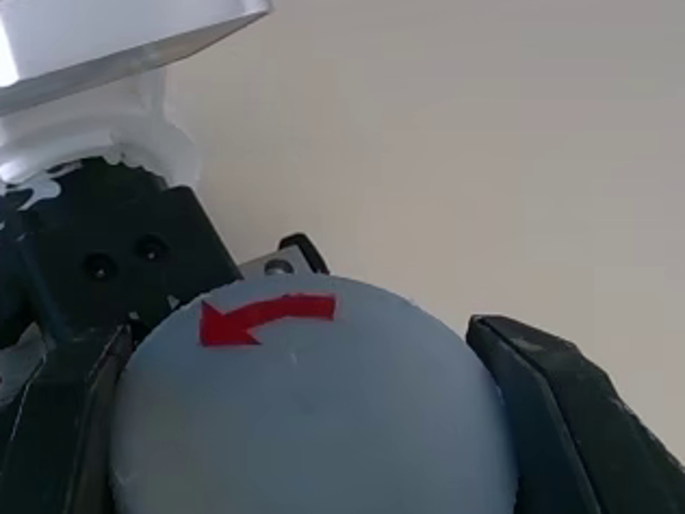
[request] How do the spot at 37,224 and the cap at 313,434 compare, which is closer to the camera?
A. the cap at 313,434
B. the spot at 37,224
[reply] A.
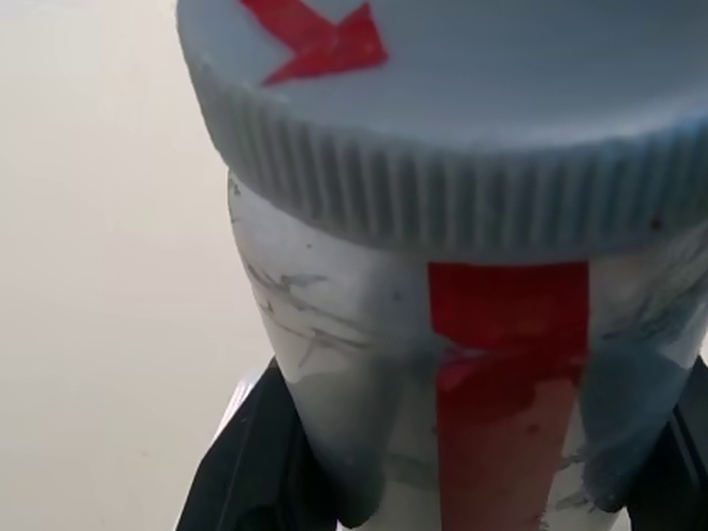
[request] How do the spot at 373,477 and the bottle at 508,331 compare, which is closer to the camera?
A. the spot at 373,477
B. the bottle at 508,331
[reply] B.
